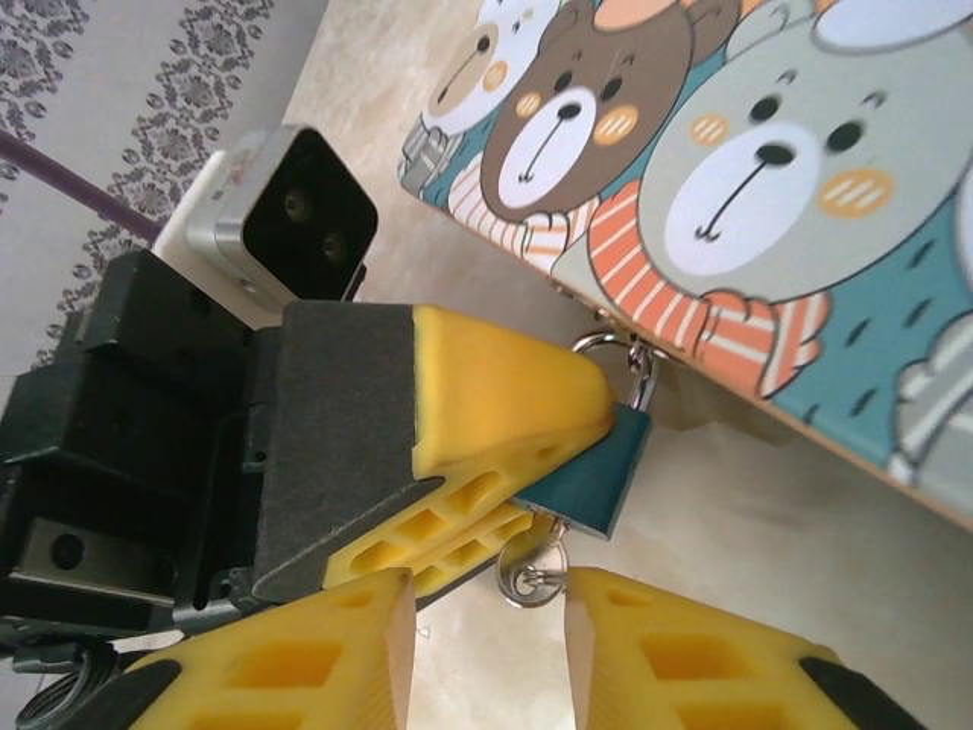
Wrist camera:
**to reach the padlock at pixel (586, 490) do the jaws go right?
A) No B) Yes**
B) Yes

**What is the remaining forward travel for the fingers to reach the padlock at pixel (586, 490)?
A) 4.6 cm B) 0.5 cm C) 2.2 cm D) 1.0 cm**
C) 2.2 cm

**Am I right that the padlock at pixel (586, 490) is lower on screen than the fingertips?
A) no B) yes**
A) no

